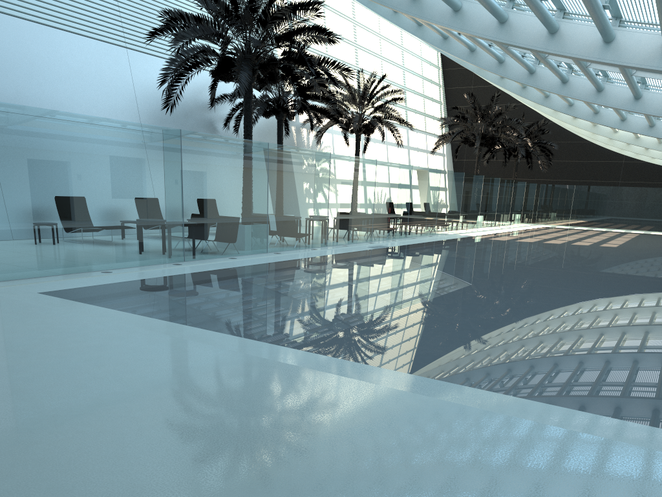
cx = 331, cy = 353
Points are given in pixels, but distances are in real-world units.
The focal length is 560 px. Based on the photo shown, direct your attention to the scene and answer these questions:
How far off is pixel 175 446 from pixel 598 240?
2643 cm

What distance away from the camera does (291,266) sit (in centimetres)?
1246

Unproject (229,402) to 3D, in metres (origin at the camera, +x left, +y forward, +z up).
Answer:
(0.78, 4.30, -0.38)

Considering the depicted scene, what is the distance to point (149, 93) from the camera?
1866 cm

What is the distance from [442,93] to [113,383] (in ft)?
138

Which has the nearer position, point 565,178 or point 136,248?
point 136,248

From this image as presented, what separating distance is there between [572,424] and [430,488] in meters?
1.66

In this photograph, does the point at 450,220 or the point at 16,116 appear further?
the point at 450,220

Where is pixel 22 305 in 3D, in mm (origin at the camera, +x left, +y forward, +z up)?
(3993, 7291, 625)

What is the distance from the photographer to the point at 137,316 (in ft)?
23.3

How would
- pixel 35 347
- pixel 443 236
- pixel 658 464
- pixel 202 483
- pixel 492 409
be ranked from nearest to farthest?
pixel 202 483, pixel 658 464, pixel 492 409, pixel 35 347, pixel 443 236

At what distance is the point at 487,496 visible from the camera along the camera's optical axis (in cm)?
312

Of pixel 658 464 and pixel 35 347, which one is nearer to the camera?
pixel 658 464

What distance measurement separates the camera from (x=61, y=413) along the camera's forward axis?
13.0 ft

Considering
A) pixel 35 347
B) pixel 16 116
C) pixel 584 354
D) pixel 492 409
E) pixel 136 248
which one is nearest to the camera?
pixel 492 409

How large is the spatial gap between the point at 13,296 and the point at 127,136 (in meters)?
4.01

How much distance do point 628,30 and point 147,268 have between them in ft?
30.8

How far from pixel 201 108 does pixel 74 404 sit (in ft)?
62.8

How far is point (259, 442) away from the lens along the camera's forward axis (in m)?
3.65

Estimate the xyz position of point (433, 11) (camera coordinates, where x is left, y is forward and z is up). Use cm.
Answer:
(-199, 1096, 664)

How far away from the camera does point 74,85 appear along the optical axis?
16393mm

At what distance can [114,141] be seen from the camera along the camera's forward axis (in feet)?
33.1

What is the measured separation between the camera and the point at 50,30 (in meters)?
15.8
